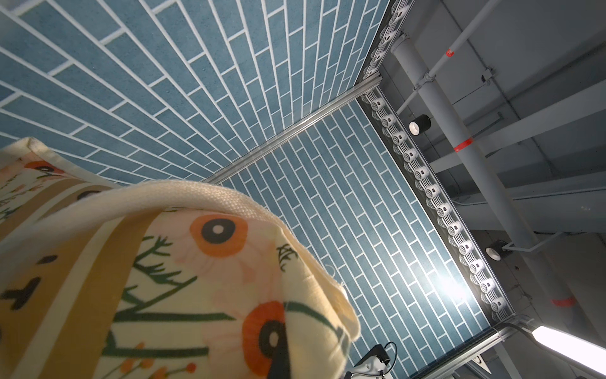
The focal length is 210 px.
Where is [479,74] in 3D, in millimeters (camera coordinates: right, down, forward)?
(1823, -1200, 2109)

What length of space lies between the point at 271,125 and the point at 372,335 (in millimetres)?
793

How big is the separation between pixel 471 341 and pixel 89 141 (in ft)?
4.10

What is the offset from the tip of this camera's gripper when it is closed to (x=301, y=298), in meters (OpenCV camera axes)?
(0.002, -0.018, -0.018)

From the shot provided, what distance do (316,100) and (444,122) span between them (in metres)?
1.75

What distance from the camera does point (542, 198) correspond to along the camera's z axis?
6.447 ft

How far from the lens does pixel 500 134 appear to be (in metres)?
1.86

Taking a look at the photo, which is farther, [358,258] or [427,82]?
[427,82]

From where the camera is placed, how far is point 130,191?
10.0cm

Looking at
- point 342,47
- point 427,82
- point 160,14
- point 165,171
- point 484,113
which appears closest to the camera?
point 160,14

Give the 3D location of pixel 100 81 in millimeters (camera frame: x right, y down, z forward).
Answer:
(-296, -175, 322)

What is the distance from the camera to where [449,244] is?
0.80m

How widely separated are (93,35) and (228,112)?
0.953 ft

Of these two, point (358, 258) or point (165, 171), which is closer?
point (165, 171)

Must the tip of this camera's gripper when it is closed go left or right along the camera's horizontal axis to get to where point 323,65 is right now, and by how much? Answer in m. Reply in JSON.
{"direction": "right", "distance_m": 0.078}

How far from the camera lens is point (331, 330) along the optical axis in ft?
0.24

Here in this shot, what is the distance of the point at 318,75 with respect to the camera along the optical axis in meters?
0.63

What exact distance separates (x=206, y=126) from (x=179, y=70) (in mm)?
175

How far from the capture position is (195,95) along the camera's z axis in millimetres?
444

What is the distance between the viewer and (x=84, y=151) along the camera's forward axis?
0.41 meters

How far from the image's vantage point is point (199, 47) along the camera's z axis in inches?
14.25

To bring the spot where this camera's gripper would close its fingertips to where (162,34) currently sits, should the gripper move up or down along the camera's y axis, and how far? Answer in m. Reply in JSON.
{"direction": "up", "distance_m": 0.284}

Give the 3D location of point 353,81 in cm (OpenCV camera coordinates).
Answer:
(21.6, -42.3, 79.1)

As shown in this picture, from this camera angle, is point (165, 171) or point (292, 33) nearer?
point (292, 33)

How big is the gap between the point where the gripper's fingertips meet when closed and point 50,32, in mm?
405

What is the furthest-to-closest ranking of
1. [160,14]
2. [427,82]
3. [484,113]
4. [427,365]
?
[484,113] > [427,82] > [427,365] > [160,14]

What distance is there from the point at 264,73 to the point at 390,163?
1.886 feet
